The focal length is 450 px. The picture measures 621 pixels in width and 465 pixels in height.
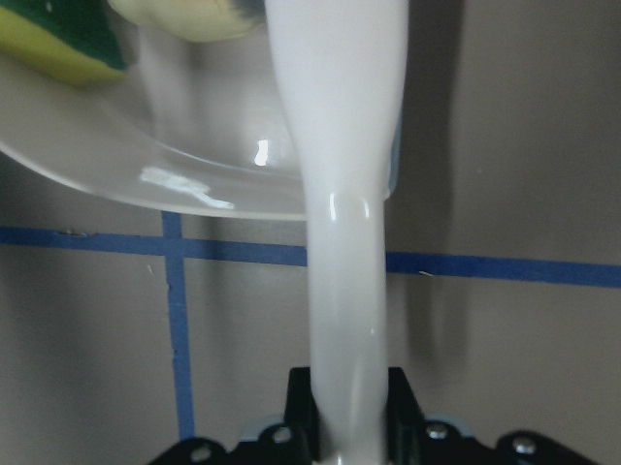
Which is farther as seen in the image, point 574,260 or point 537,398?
point 537,398

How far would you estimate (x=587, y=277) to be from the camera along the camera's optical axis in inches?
7.37

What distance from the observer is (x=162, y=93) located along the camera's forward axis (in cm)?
19.1

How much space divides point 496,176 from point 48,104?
188mm

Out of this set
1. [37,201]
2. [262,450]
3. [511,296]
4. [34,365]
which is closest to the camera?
[262,450]

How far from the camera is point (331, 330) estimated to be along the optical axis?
124mm

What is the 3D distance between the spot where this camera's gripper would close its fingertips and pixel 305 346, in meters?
0.06

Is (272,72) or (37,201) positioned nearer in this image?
(272,72)

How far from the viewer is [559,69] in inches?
6.58

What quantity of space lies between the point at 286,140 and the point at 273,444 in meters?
0.12

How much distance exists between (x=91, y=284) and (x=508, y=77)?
218mm

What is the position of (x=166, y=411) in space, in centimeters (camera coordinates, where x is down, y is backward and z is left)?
(9.9, -25.0, 8.1)

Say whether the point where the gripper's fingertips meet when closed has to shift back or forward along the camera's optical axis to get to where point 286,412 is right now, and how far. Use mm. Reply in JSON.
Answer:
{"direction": "back", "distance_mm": 32}

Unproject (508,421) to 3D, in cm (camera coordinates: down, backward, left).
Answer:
(8.9, -21.3, -9.4)

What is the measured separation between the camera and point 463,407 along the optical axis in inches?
8.49

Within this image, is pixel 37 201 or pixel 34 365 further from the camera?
pixel 34 365

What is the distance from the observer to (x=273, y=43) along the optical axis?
0.13 m

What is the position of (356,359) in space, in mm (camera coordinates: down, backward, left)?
(35, -123, -12)

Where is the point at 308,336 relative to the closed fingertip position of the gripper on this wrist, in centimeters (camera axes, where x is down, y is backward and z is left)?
(-0.8, -6.0, 1.4)

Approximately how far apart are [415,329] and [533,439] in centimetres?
10.4

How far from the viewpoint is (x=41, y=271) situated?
0.24m

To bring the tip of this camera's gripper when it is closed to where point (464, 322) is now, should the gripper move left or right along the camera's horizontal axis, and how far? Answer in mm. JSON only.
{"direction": "right", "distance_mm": 57}

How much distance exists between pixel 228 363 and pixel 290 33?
0.17 meters

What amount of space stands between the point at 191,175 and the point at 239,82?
0.146 ft

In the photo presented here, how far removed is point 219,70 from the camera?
18.4 centimetres

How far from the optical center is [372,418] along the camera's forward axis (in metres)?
0.12

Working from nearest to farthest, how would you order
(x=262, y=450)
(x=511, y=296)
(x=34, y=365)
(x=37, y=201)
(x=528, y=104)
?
(x=262, y=450) → (x=528, y=104) → (x=511, y=296) → (x=37, y=201) → (x=34, y=365)
